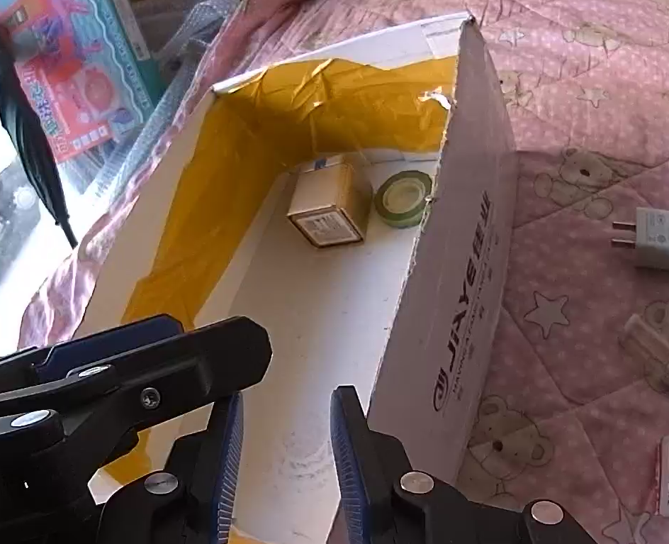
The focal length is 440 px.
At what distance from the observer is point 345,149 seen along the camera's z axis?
358mm

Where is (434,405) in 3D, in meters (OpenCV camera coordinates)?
(0.040, 0.051, 0.162)

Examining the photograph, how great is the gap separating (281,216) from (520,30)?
0.996 ft

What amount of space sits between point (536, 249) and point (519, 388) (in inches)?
3.49

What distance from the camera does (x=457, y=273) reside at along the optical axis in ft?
0.570

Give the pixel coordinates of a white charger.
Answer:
(665, 240)

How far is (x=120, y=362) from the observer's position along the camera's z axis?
89 mm

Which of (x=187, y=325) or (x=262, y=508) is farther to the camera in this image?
(x=187, y=325)

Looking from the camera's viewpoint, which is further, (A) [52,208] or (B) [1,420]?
(A) [52,208]

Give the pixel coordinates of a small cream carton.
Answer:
(328, 214)

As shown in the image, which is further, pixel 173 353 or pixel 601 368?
pixel 601 368

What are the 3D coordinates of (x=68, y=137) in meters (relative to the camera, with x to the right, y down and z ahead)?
(-0.529, -0.279, 0.735)

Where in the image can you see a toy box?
[73,30]

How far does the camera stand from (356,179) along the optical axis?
32.0 cm

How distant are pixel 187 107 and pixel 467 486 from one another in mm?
644

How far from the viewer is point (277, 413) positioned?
0.931ft

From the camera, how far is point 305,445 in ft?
0.856

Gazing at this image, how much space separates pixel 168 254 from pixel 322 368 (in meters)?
0.145

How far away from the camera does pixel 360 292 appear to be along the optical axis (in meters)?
0.304

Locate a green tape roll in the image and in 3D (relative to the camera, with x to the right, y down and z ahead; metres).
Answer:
[402, 200], at (0.051, -0.053, 0.320)

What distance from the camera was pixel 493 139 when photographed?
224mm
